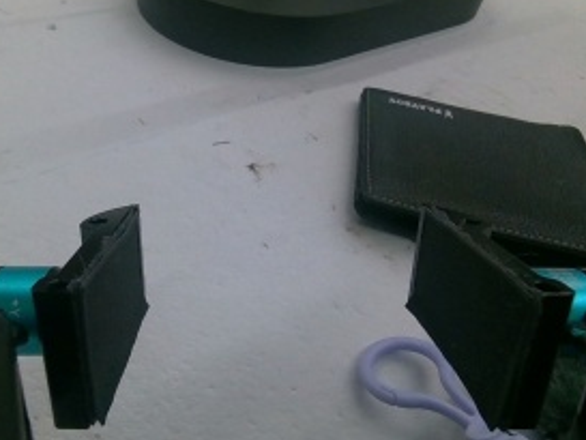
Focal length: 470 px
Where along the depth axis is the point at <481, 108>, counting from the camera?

Approximately 286 mm

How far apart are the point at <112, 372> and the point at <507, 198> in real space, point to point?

Approximately 179 mm

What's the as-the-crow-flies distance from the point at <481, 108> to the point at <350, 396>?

Approximately 206 mm

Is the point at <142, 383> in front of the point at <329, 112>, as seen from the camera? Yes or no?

Yes

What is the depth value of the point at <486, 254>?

Approximately 86 mm

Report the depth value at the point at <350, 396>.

Approximately 143 mm

